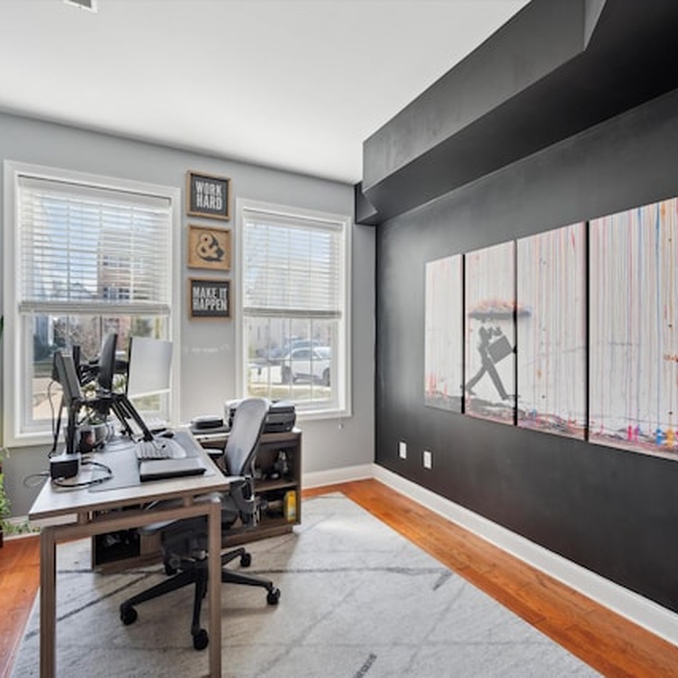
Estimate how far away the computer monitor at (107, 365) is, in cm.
213.5
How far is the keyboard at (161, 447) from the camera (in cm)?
218.2
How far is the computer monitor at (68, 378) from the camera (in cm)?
192.6
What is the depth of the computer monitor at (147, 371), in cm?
239.1
